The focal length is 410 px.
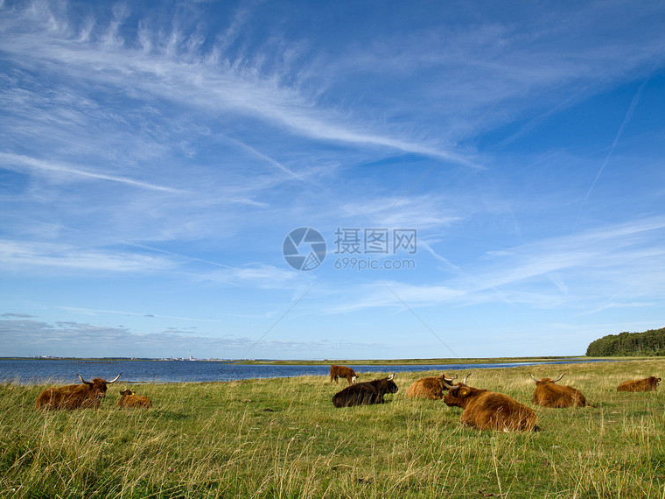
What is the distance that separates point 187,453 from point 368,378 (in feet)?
68.9

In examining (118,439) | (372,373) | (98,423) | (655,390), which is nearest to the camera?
(118,439)

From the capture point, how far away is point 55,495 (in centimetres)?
365

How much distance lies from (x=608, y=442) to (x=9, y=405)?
12.9 meters

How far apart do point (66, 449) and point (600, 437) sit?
705cm

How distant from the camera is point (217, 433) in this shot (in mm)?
7126

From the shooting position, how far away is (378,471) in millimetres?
4915

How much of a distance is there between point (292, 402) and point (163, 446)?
770cm

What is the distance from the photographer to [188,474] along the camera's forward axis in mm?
4279

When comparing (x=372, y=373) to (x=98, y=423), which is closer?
(x=98, y=423)

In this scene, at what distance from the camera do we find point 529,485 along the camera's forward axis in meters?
4.47

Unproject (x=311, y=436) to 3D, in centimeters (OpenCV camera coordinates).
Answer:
(-37, 332, 724)

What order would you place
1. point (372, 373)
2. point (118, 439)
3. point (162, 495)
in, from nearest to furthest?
1. point (162, 495)
2. point (118, 439)
3. point (372, 373)

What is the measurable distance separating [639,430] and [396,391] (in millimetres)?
9381

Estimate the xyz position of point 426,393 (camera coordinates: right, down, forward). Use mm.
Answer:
(3088, 4728, 13177)

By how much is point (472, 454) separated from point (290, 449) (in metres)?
2.70

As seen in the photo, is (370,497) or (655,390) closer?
(370,497)

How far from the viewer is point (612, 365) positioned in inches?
1229

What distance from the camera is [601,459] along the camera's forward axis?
490 cm

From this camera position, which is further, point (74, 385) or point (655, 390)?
point (655, 390)

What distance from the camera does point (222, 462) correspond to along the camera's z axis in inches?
198

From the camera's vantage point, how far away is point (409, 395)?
1368cm

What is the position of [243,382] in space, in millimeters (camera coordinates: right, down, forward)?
(-5027, 7620, 23510)
